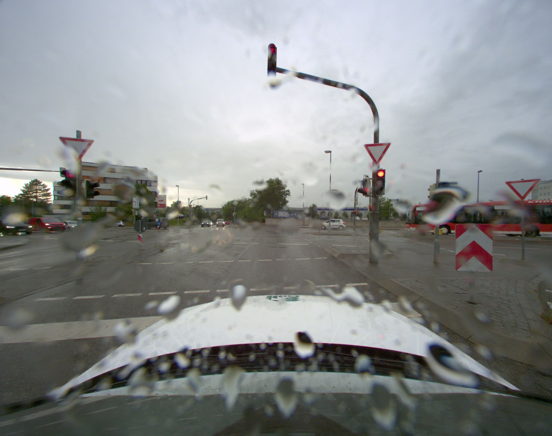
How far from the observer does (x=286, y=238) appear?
15552 millimetres

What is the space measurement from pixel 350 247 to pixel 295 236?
26.0 feet

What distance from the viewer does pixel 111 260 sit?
23.7ft

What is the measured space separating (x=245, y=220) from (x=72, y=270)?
236 ft

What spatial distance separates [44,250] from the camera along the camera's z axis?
11.4m

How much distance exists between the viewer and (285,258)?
7597mm

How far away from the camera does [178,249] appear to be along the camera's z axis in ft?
34.3

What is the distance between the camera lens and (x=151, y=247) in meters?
9.83

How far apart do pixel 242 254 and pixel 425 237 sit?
6587mm

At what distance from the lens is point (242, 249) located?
33.7ft

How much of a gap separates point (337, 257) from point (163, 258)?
6691mm

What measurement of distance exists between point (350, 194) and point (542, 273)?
5.70 meters

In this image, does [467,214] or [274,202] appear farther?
[274,202]

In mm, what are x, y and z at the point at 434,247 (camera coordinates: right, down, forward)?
(2636, 508, 3518)

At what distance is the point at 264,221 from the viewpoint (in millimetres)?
53743

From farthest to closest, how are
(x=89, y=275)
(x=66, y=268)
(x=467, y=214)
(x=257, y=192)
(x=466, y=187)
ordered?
(x=257, y=192) → (x=467, y=214) → (x=466, y=187) → (x=66, y=268) → (x=89, y=275)

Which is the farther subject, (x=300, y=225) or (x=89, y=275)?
(x=300, y=225)

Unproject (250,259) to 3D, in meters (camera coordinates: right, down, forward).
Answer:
(-1.06, 1.55, 7.53)

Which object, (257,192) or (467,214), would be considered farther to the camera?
(257,192)

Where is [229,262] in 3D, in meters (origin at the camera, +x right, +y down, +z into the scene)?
(-1.76, 1.57, 7.23)

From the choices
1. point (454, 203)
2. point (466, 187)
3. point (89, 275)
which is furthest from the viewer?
point (454, 203)

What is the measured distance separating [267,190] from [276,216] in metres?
6.55

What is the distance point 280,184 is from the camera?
1990 inches
